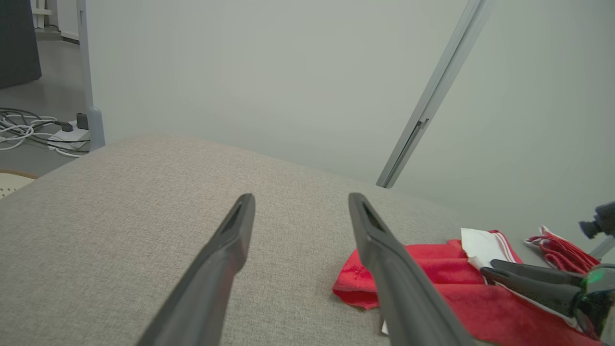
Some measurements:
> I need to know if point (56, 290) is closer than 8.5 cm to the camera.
No.
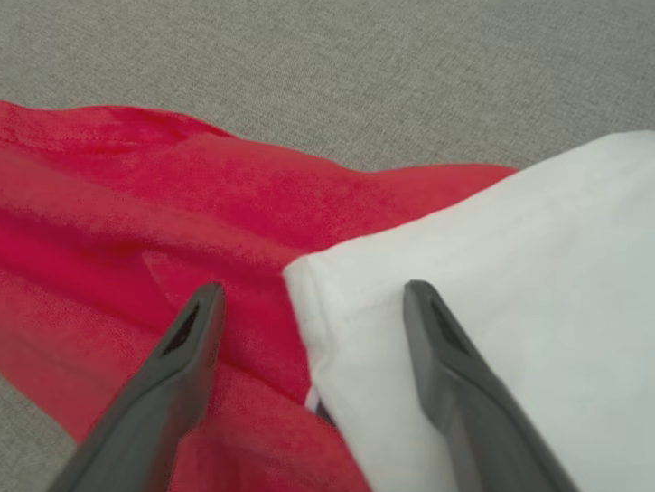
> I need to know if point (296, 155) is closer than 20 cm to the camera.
Yes.
